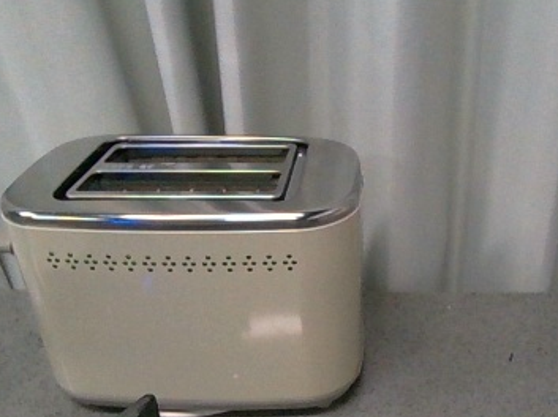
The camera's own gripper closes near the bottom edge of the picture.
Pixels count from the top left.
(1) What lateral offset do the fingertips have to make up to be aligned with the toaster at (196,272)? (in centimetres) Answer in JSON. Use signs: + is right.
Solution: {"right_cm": -11.5}
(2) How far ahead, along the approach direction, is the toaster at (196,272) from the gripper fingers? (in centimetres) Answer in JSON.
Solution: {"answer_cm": 29.0}
